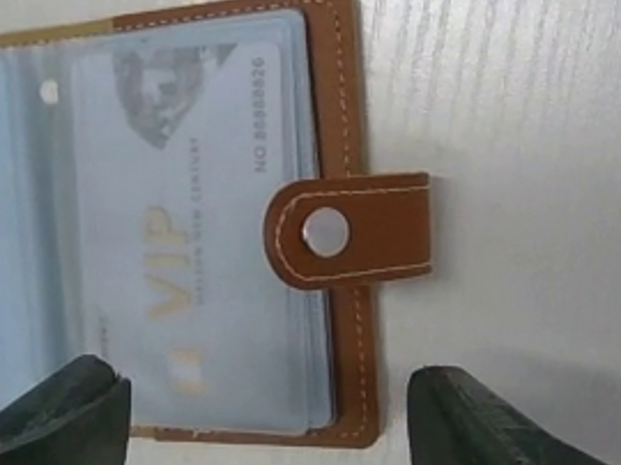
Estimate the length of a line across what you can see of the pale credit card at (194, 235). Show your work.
Physical size ≈ 9.6 cm
Edge pixels: (175, 28), (213, 427)
Apparent size = √((213 - 175)² + (427 - 28)²) = 401 px
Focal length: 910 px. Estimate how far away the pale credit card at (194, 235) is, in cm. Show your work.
Distance from the camera = focal length · physical size / apparent size = 910 · 9.6 / 401 = 21.8 cm
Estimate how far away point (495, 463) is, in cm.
9.5
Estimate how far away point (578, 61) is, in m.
0.184
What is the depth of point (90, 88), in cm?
22.3
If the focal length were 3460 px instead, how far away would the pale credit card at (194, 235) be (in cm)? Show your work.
Distance from the camera = focal length · physical size / apparent size = 3460 · 9.6 / 401 = 82.8 cm
